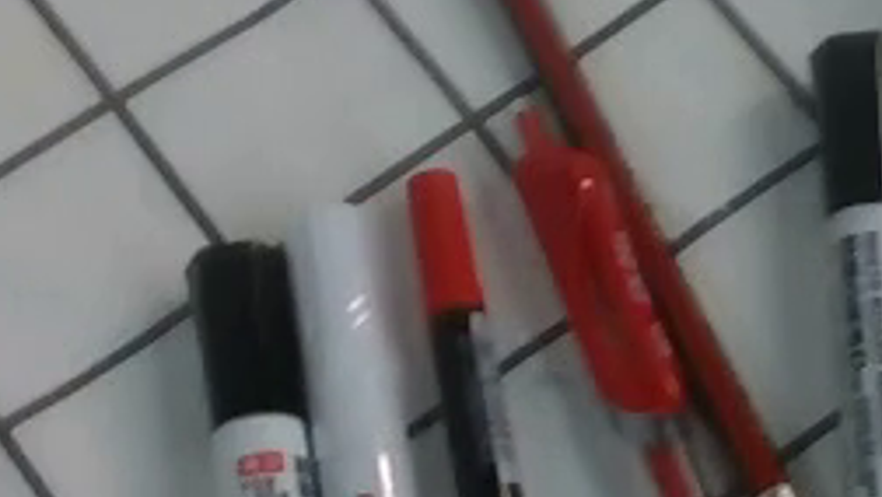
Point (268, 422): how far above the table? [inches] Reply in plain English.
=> Its height is 0.6 in.
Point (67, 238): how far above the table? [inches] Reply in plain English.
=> It's 0.0 in up.
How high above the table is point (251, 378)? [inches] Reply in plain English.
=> Its height is 0.6 in.
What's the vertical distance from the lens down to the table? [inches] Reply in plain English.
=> The camera is at 12.8 in.
